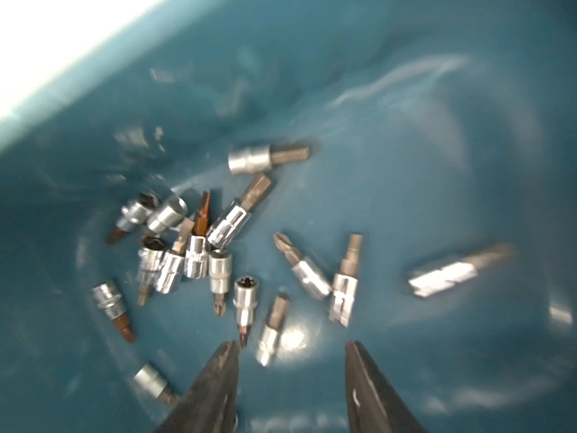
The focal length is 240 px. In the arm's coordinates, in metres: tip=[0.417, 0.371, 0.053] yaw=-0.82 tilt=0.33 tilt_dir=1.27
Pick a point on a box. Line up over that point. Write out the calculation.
Box: at (441, 112)
Going straight down, the gripper lands at: (302, 315)
Offset right in the picture ≈ 0.054 m
Offset up in the picture ≈ 0.087 m
Picture right, in the arm's axes = (cos(yaw), sin(yaw)) = (cos(-0.82), sin(-0.82)) = (0.682, -0.731)
Picture up, in the arm's axes = (-sin(yaw), cos(yaw)) = (0.731, 0.682)
Move = offset right · picture right + offset up · picture up = 0.054 · (0.682, -0.731) + 0.087 · (0.731, 0.682) = (0.100, 0.020) m
New position = tip + move = (0.417, 0.371) + (0.100, 0.020) = (0.517, 0.391) m
Length of the move = √(0.100² + 0.020²) = 0.102 m
Lined up before the move (within 0.02 m)? 0.102 ≥ 0.02, so no
